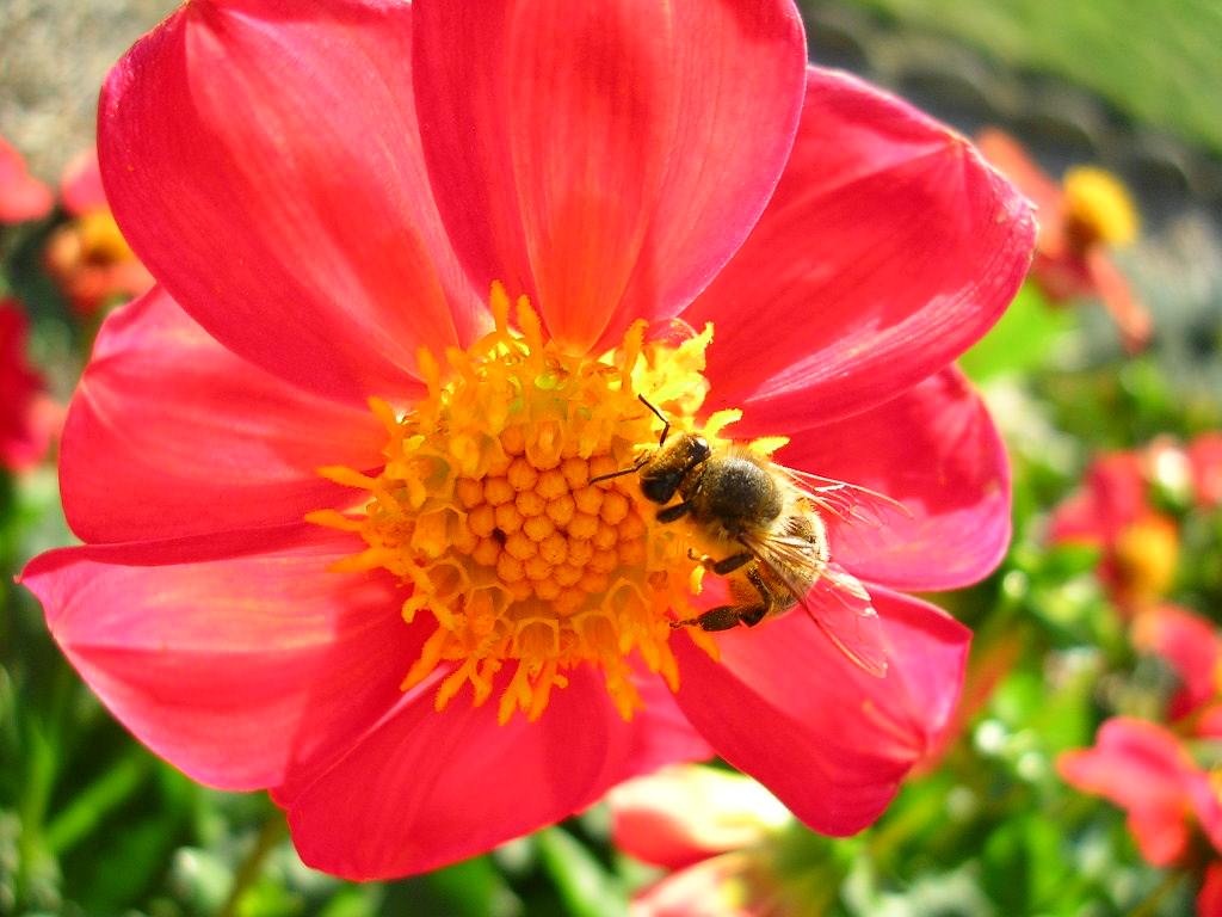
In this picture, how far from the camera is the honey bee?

3.5 inches.

